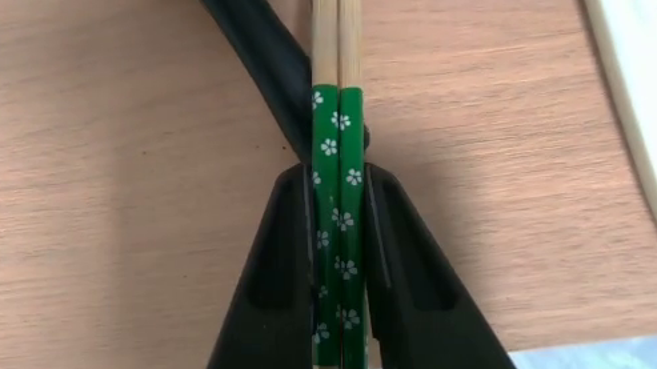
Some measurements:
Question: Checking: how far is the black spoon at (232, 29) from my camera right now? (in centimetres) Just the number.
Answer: 12.5

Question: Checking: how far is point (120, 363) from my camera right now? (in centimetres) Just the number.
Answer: 13.4

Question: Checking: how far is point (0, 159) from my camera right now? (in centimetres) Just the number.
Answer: 13.7

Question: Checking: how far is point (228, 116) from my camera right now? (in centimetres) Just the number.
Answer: 14.4

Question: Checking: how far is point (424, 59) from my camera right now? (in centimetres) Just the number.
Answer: 15.0

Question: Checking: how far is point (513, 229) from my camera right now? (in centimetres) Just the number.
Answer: 14.3

